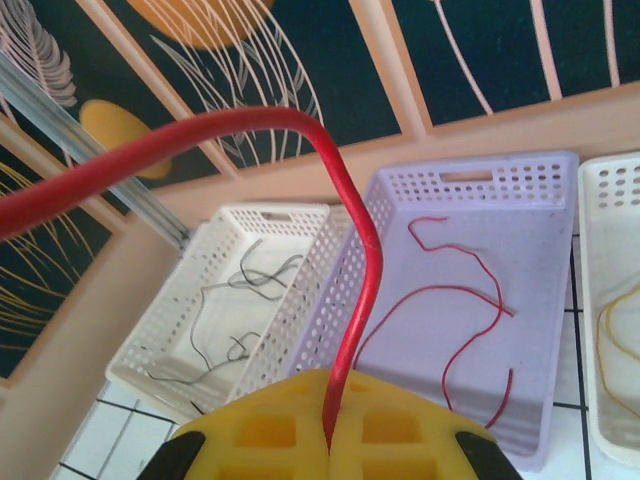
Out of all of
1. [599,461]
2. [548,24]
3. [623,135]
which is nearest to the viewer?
[599,461]

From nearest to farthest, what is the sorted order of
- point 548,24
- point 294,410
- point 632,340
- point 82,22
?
1. point 294,410
2. point 632,340
3. point 548,24
4. point 82,22

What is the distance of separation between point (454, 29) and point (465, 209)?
0.23 m

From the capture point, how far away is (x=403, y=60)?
467 mm

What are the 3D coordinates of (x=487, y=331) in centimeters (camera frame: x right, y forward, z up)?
(18.6, 43.6, -9.7)

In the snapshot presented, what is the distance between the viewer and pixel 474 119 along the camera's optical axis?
50.2cm

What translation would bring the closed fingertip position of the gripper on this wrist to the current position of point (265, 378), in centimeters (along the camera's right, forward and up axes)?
(-7.0, 40.2, -13.4)

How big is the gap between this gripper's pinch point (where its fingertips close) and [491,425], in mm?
358

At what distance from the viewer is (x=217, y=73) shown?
1.818 feet

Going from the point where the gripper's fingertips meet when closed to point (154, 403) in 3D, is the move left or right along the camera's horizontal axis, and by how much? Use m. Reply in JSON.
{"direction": "left", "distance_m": 0.211}

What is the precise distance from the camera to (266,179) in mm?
710

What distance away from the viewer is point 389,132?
0.56m

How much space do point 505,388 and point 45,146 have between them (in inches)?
32.29

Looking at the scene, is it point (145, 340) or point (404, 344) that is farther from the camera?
point (145, 340)

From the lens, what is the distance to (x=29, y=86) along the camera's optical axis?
0.67 meters

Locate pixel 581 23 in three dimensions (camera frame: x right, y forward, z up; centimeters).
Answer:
(26.0, 38.8, 21.9)

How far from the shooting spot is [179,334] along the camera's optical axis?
2.178ft

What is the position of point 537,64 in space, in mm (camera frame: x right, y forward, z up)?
(239, 428, 197)

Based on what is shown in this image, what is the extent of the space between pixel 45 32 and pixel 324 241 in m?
0.51

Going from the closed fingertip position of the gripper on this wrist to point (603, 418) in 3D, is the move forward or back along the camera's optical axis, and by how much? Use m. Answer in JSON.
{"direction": "forward", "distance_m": 0.247}

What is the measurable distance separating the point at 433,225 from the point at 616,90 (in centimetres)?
25.5

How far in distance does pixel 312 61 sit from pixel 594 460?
50.9 cm

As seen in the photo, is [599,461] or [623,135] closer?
[599,461]

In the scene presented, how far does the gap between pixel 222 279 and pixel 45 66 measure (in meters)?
0.45

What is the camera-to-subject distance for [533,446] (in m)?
0.35

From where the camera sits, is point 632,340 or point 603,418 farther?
point 632,340

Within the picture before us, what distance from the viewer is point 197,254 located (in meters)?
0.69
